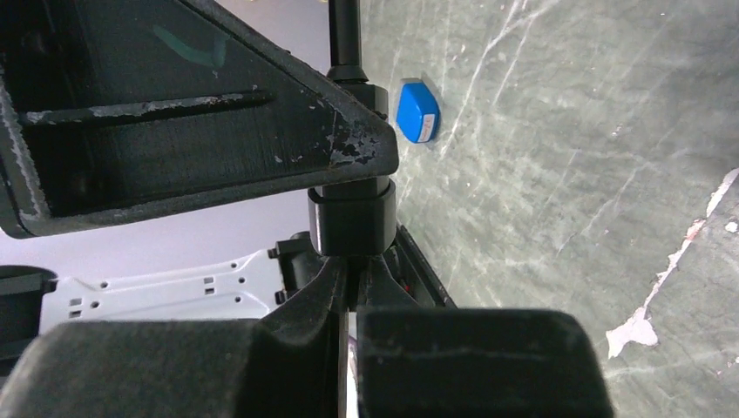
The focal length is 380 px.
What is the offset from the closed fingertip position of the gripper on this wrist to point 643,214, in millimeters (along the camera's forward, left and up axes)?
(18, -125, 15)

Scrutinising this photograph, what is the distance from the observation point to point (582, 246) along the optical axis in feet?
0.663

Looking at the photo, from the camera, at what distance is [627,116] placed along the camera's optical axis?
168mm

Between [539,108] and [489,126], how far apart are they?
50mm

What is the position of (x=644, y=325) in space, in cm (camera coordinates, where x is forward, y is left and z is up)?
(17.4, -12.5, -5.5)

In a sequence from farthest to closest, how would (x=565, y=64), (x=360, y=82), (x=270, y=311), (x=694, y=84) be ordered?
(x=270, y=311) > (x=565, y=64) > (x=694, y=84) > (x=360, y=82)

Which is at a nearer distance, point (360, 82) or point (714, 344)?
point (360, 82)

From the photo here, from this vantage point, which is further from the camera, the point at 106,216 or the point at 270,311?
the point at 270,311

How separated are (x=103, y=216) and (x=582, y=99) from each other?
203 mm

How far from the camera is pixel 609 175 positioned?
180mm

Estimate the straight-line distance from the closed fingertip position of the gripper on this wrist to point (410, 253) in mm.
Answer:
282

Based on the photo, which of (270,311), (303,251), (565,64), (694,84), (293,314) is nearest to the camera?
(293,314)

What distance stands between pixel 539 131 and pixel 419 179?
0.583 ft

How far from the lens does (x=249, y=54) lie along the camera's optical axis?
90 millimetres

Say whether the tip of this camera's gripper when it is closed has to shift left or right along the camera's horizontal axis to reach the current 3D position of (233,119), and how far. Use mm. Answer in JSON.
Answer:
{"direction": "left", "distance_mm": 29}

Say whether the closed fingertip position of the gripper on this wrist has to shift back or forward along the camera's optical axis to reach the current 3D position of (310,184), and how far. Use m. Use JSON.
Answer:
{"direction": "back", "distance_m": 0.052}

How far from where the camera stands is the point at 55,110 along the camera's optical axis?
80mm

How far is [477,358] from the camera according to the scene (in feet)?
0.101

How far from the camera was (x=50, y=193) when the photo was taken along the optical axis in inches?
3.04

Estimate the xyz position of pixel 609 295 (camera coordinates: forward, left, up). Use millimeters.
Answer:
(190, -118, -45)

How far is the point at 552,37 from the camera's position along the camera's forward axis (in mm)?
200

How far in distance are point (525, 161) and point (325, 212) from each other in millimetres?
169

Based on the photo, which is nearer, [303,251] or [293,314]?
[293,314]

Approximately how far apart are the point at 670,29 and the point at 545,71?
0.218 feet

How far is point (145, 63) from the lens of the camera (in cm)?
8.6

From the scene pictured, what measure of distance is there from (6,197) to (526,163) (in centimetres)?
23.2

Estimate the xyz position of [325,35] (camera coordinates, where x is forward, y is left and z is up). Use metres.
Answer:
(0.554, 0.075, 0.253)
